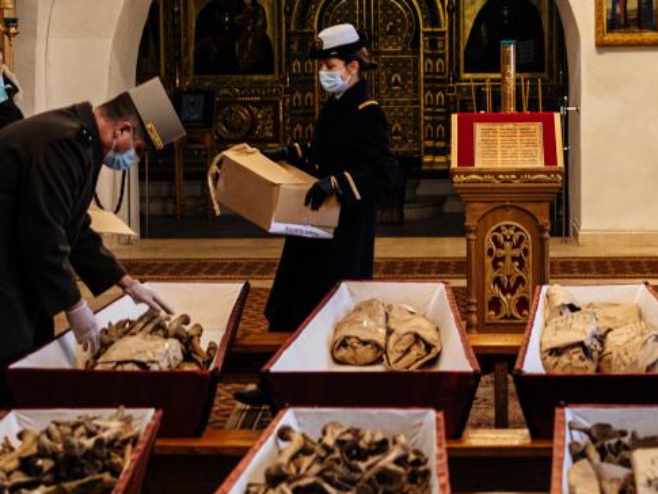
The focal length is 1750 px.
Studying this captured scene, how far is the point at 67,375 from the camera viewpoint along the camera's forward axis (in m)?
4.79

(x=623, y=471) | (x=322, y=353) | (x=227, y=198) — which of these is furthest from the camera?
(x=227, y=198)

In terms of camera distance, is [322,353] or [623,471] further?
[322,353]

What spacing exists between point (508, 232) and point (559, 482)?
5.54 meters

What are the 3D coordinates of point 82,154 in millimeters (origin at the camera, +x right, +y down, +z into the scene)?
(-745, -283, 5390)

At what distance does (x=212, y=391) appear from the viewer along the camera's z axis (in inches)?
193

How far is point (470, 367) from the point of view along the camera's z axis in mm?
4881

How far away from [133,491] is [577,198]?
396 inches

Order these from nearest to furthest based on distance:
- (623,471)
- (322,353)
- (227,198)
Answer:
(623,471) < (322,353) < (227,198)

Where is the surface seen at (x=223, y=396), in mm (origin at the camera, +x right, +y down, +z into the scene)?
(-514, 735, 8677)

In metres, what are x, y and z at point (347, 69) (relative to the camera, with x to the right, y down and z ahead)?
(0.08, -0.72, 7.07)

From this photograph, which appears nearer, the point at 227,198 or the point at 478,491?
the point at 478,491

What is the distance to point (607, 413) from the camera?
4.43 metres

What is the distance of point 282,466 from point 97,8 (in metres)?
10.1

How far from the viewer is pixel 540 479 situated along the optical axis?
4716mm

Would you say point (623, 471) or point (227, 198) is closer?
point (623, 471)

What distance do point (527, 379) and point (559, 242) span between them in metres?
9.04

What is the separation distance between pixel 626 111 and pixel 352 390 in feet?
30.1

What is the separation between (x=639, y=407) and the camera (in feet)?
14.5

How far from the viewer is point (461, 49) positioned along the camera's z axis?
17874 mm

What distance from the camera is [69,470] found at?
13.8 feet

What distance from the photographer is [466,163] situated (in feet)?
30.5

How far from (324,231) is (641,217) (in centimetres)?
719
